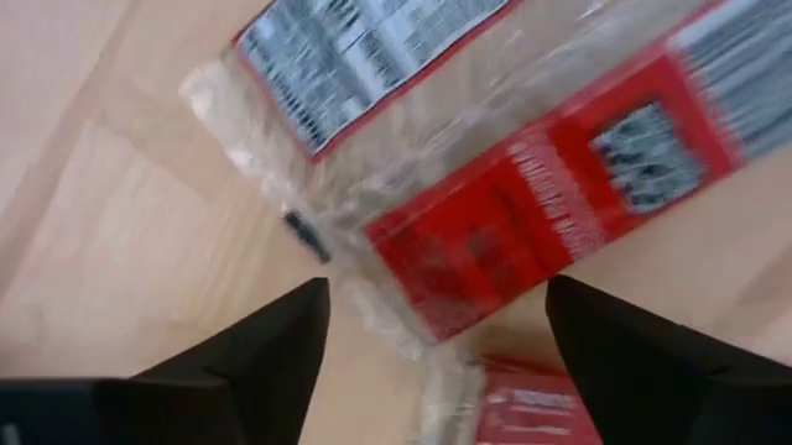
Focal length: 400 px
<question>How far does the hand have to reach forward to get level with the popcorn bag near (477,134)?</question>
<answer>The popcorn bag near (477,134) is 1.8 cm ahead.</answer>
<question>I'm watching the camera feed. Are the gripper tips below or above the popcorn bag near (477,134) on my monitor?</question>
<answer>The gripper tips appear below the popcorn bag near (477,134) in the camera image.</answer>
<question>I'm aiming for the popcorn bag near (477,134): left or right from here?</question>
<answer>Right, I think.</answer>
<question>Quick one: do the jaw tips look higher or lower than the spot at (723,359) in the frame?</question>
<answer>The jaw tips are higher in the frame.</answer>
